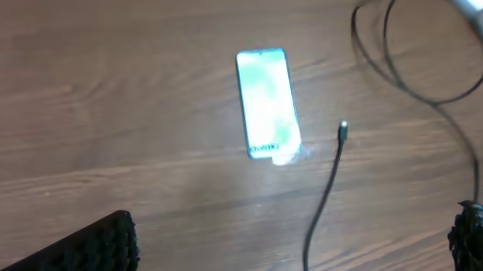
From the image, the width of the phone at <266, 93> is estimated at 7.2 cm.
